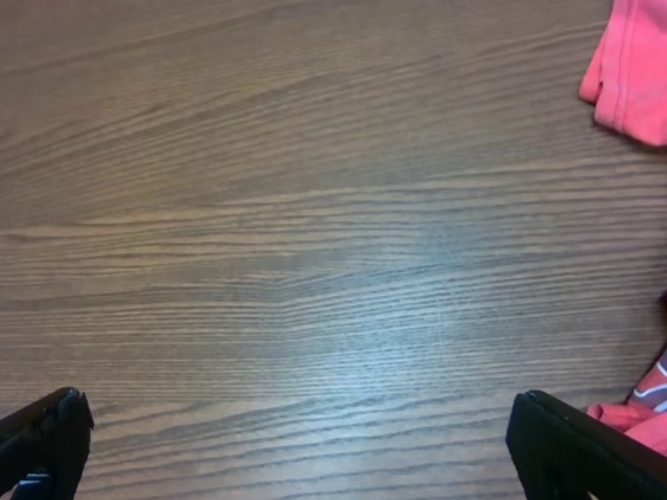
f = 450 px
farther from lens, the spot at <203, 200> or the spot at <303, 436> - the spot at <203, 200>
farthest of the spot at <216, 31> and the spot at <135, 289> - the spot at <216, 31>
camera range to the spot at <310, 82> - 41.2cm
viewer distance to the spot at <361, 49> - 41.5cm
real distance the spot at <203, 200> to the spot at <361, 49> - 20.0cm
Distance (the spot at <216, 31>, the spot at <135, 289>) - 28.0cm
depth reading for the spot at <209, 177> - 39.4cm
